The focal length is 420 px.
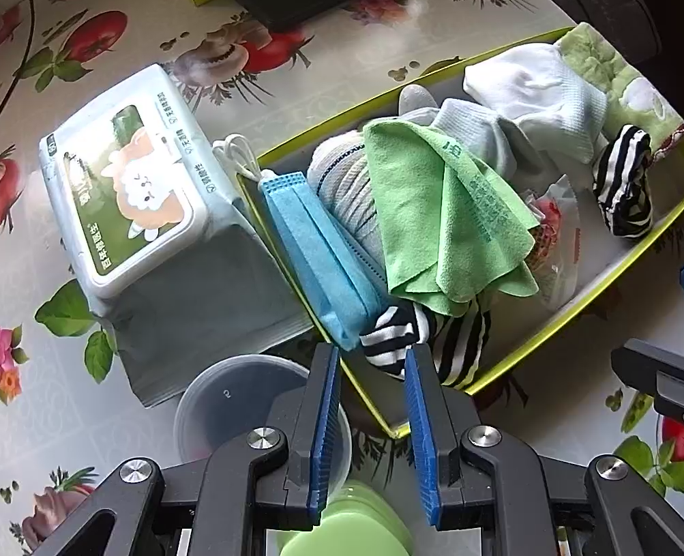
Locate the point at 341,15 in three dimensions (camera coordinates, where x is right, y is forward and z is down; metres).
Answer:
(-0.003, 0.279, -0.202)

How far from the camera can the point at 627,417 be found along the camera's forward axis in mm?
204

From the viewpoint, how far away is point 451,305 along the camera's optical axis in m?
0.17

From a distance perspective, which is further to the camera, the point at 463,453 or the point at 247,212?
the point at 247,212

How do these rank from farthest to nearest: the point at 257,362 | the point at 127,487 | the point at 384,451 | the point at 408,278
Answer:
1. the point at 384,451
2. the point at 408,278
3. the point at 257,362
4. the point at 127,487

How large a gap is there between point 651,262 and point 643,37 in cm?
58.2

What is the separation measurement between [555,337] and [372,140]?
150 mm

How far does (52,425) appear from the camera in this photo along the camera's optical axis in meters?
0.20

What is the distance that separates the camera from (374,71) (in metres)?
0.26

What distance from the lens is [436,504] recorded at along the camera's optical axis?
0.232ft

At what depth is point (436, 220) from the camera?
0.582 ft

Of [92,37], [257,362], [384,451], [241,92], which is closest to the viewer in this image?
[257,362]

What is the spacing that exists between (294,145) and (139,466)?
178mm

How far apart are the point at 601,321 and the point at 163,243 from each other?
24.1cm

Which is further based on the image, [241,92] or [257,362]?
[241,92]

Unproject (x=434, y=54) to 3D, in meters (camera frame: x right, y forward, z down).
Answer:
(0.066, 0.268, -0.162)

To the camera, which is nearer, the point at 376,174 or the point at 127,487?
the point at 127,487

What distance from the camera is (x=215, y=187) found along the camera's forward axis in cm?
17.4

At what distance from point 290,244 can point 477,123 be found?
0.365 ft

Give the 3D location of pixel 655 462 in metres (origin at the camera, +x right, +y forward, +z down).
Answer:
(0.197, 0.194, 0.124)

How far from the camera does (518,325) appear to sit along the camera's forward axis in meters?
0.21

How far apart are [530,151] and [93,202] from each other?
8.74 inches

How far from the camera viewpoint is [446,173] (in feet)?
0.57
